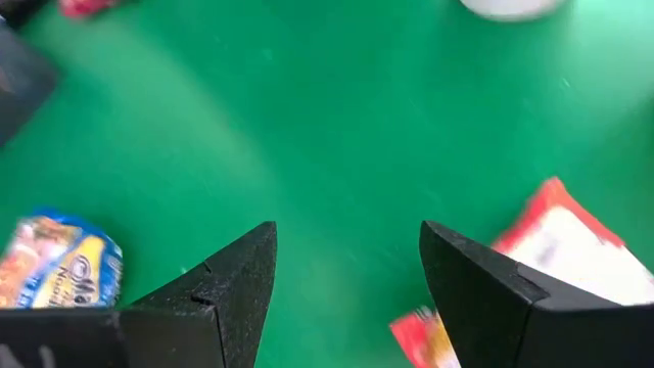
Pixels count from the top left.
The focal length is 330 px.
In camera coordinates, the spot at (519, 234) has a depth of 18.7 centimetres.
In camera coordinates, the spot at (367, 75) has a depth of 27.8 centimetres.
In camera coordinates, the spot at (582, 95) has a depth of 22.4 centimetres.
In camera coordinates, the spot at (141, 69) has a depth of 36.3 centimetres.
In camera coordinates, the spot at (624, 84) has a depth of 21.9 centimetres.
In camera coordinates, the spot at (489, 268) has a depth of 7.6 centimetres.
